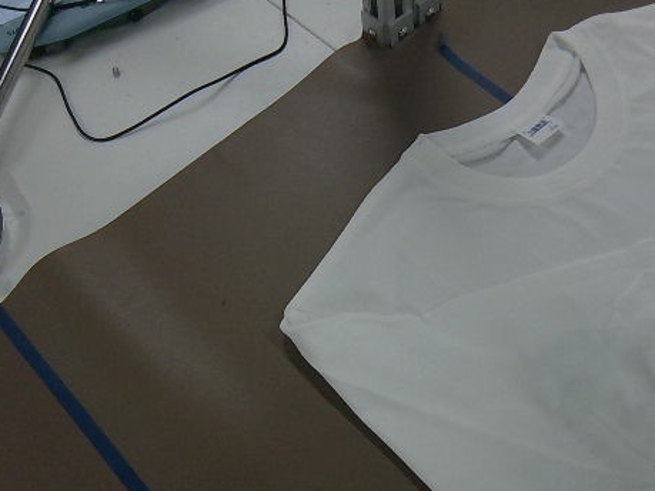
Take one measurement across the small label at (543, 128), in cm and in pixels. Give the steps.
Physical span ≈ 3.2 cm
Endpoints: (525, 139), (559, 120)
Span in the image = √((559 − 525)² + (139 − 120)²) = 39 px
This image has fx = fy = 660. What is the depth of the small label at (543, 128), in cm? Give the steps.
Distance from the camera = focal length × physical span / span in the image = 660 × 3.2 / 39 = 54.2 cm
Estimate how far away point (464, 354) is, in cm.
44.3
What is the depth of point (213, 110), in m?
0.683
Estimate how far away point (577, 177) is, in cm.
49.9
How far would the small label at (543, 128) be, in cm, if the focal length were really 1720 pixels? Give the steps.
Distance from the camera = focal length × physical span / span in the image = 1720 × 3.2 / 39 = 141.1 cm
